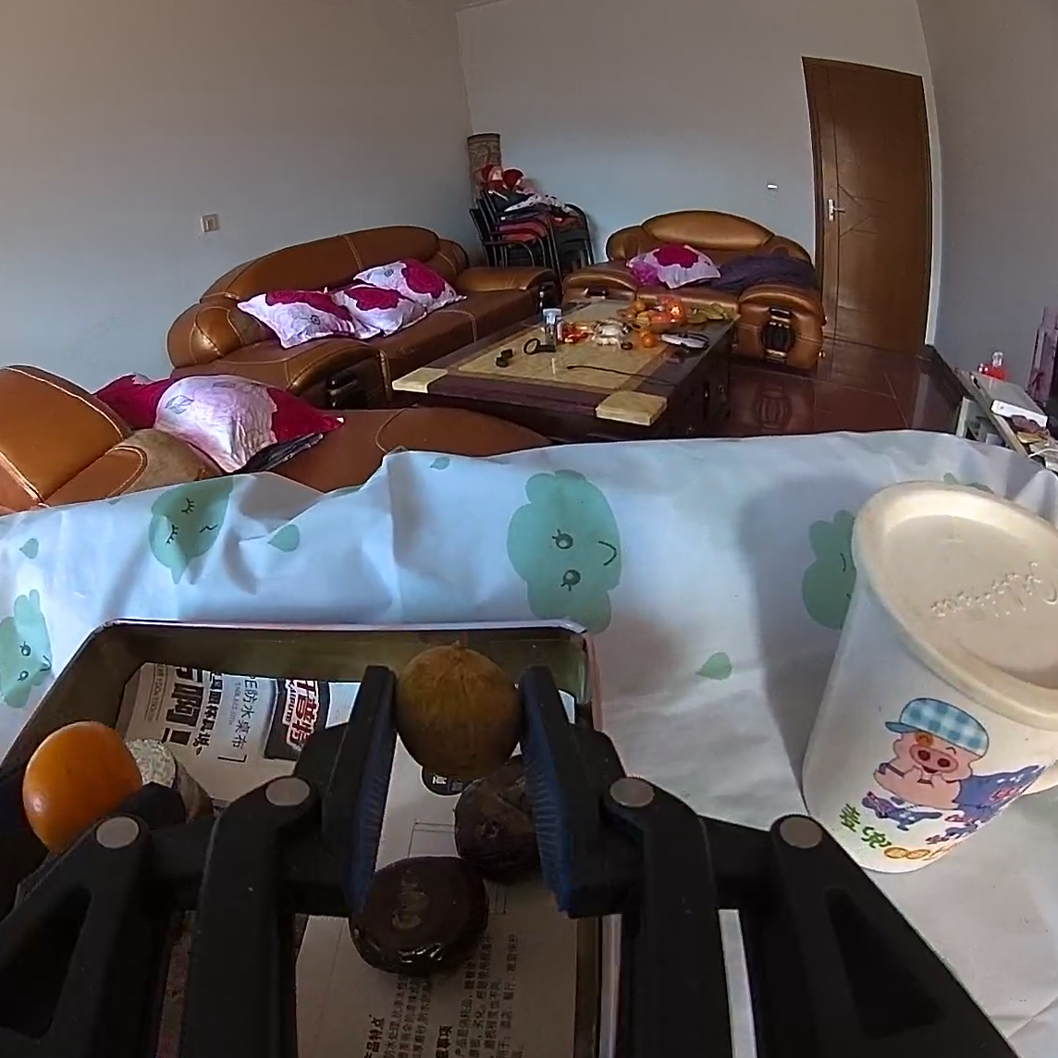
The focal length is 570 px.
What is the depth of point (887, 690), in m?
0.103
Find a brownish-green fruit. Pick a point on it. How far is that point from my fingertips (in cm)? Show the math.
Where the fingertips would meet: at (456, 694), depth ~ 12.9 cm
Brownish-green fruit: at (458, 715), depth ~ 10.9 cm
Ahead = object depth - fingertip depth = 10.9 - 12.9 = -2.0 cm
Right of the fingertips ~ 0.0 cm
Down from the fingertips ~ -0.1 cm
Total distance = sqrt(ahead**2 + right**2 + down**2) = sqrt((-2.0)**2 + 0.0**2 + (-0.1)**2) = 2.0 cm
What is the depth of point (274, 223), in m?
2.641
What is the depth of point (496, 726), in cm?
11.0
